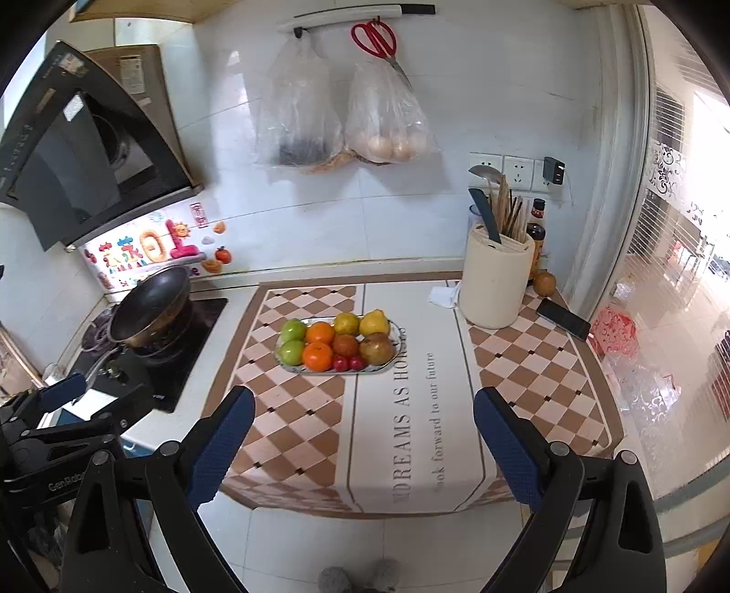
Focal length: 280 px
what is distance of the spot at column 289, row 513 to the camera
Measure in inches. Somewhere near 37.9 inches.
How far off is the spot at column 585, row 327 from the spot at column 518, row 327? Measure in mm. Somewhere around 200 millimeters.
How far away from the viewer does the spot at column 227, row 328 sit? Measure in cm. Somewhere near 71.3 centimeters.
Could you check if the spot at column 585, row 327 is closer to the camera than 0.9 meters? Yes.
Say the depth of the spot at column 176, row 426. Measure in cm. Estimated at 49.2 centimeters.
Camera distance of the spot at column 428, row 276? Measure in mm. The spot at column 428, row 276 sits about 778 millimeters away.
